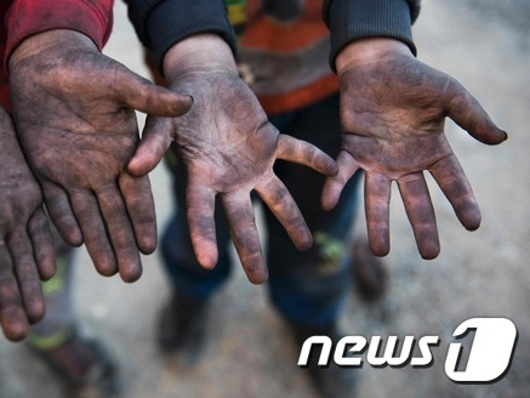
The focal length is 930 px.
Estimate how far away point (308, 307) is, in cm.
125.4
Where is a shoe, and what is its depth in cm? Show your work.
Pixel: (182, 329)
Endpoints: (180, 365), (184, 296)
Apparent span = sqrt((184 - 180)^2 + (365 - 296)^2) = 69 px
True span: about 10.0 cm
Distance from the camera = focal length * true span / apparent span = 930 * 10.0 / 69 = 134.8 cm
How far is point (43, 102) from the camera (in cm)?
91.3
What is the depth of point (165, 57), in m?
0.993
